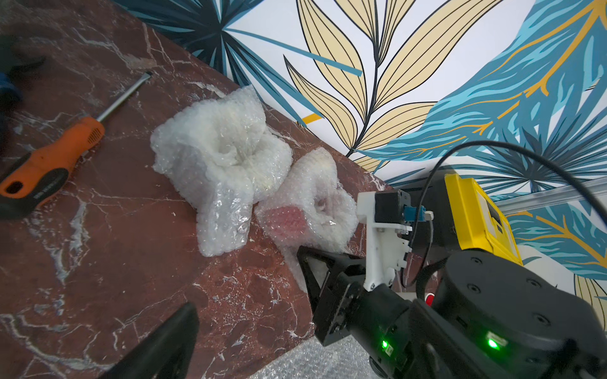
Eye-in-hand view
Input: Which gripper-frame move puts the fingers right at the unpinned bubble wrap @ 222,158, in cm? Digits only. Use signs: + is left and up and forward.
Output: [7.2, 2.5, 11.9]
